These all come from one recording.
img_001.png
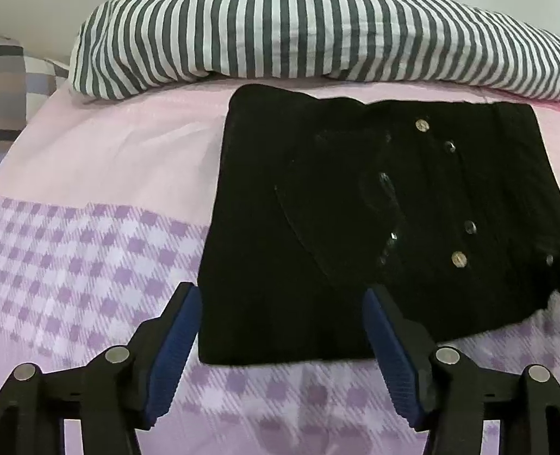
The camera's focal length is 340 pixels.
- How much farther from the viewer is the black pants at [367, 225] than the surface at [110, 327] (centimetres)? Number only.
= 2.9
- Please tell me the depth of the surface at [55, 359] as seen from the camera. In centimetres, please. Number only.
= 16.3
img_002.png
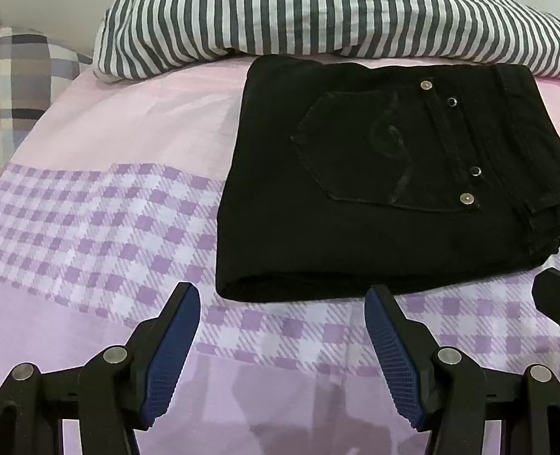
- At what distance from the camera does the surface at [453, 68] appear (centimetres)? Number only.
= 21.4
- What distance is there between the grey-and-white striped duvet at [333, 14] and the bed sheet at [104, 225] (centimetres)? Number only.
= 28.7
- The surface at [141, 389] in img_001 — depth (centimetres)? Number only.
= 6.7
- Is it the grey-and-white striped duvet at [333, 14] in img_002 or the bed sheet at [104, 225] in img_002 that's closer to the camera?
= bed sheet
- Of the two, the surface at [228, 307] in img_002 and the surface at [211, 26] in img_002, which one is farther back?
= surface at [211, 26] in img_002
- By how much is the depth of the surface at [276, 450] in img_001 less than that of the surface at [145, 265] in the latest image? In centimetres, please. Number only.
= 4.7
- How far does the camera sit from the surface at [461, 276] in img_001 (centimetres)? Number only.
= 18.6
